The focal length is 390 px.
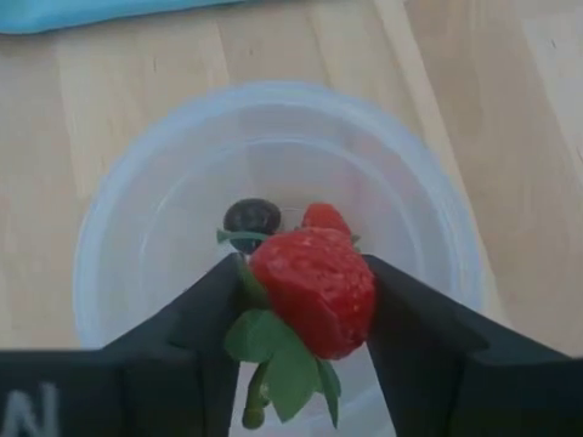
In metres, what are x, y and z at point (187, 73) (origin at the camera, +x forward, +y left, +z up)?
(0.191, 0.052, 0.072)

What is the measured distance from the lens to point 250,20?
193mm

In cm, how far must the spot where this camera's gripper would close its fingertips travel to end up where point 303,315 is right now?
1.9

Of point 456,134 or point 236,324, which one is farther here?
point 456,134

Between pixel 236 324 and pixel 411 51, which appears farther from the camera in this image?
pixel 411 51

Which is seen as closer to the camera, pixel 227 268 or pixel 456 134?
pixel 227 268

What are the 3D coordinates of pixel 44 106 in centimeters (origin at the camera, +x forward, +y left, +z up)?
(19.3, 12.8, 5.8)

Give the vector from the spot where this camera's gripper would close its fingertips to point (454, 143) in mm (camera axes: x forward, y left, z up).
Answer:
(72, -70, 52)

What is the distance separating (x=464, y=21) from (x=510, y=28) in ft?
0.068

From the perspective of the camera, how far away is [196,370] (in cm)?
6.2

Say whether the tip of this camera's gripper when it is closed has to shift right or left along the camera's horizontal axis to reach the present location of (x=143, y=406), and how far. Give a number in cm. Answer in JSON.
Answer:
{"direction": "left", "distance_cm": 1.9}

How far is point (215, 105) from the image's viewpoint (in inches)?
5.02

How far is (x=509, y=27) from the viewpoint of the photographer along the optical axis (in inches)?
7.34

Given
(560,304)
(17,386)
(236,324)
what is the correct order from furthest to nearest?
1. (560,304)
2. (236,324)
3. (17,386)

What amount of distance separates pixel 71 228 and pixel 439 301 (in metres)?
0.172

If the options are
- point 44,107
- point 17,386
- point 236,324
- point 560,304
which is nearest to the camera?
point 17,386

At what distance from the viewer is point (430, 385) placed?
70 millimetres

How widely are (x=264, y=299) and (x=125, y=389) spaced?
0.057 meters

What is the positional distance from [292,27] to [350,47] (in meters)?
0.030

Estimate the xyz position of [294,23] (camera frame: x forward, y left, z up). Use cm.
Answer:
(19.2, -0.1, 9.6)

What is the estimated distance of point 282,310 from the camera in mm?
93

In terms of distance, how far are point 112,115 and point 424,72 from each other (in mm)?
152

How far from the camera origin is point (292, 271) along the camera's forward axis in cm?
9.2

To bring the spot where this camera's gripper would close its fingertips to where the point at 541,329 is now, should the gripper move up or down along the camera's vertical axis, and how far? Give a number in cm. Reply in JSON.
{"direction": "down", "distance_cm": 2.8}

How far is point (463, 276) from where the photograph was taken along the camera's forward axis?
4.64 inches

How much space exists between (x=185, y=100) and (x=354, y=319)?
14.5 cm

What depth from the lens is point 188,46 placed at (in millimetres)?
193
